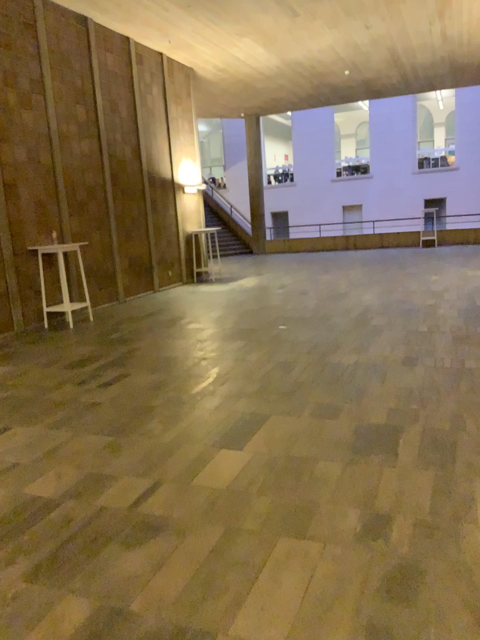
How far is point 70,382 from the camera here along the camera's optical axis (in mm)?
4898

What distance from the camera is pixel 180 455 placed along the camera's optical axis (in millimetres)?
3242

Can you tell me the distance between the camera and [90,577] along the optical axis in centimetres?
218

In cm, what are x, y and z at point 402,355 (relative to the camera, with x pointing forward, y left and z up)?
(489, -149, -38)

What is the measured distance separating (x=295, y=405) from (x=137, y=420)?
3.77ft

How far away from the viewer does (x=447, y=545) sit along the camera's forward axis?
87.7 inches

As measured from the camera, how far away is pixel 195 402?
413 cm

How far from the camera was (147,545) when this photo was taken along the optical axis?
2367 mm

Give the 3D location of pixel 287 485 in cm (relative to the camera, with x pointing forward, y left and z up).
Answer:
(280, -25, -90)

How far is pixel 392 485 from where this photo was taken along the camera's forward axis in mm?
2734

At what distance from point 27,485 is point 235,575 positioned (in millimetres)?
1477

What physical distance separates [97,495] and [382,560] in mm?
1492

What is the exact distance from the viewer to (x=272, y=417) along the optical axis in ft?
12.2

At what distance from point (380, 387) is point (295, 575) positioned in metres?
2.27

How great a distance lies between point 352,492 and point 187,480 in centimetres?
89

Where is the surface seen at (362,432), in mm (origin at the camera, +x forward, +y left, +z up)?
(3381, -781, -755)

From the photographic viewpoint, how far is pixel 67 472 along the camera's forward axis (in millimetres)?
3131
